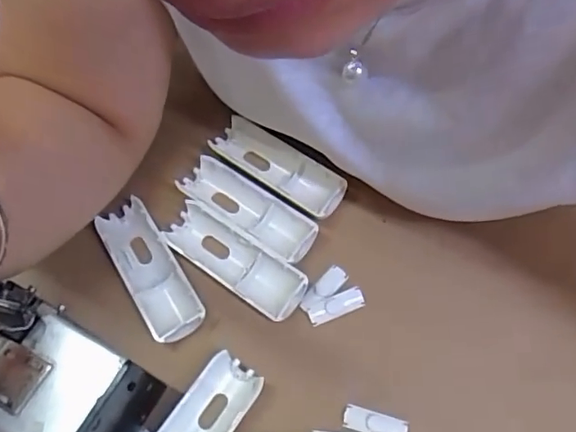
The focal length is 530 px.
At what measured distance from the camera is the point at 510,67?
0.193 m

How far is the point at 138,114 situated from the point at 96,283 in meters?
0.113

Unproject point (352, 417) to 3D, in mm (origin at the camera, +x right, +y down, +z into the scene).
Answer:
(37, 115, 303)

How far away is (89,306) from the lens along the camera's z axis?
338 millimetres

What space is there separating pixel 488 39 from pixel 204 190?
0.220 m

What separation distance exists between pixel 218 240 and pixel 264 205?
0.038 metres

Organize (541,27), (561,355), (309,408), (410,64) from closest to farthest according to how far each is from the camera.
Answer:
(541,27)
(410,64)
(309,408)
(561,355)

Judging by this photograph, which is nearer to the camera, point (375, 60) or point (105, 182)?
point (375, 60)

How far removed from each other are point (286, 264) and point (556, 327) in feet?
0.593

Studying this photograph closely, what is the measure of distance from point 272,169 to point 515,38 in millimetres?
209

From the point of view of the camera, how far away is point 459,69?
21.3cm

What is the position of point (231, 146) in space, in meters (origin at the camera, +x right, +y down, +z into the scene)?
(-0.040, -0.050, 0.378)

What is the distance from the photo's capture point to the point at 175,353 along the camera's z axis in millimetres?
323

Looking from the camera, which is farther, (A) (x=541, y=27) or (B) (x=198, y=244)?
(B) (x=198, y=244)

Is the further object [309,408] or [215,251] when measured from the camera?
[215,251]

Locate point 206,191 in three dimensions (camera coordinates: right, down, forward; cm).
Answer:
(-5.6, -1.7, 36.5)

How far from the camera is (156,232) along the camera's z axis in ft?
1.108

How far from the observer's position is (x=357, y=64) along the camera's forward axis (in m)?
0.245

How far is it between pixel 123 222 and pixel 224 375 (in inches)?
4.87

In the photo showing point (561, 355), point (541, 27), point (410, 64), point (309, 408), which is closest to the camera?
point (541, 27)

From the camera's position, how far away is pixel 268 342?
0.323 meters

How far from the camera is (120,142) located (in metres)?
0.322

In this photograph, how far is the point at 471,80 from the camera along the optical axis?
21.1cm
